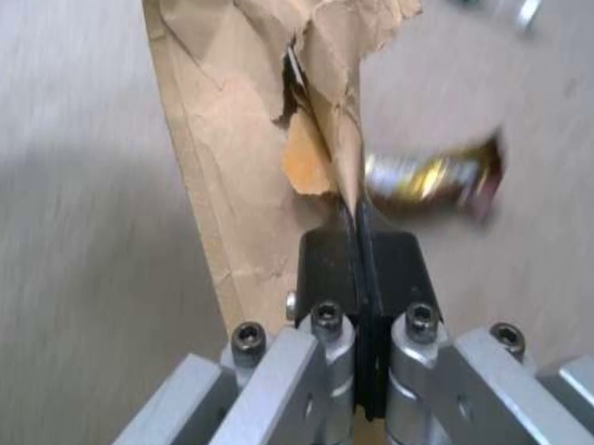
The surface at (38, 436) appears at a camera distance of 24.4 centimetres.
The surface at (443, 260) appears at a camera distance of 34.3 centimetres.
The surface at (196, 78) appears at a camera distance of 15.9 centimetres.
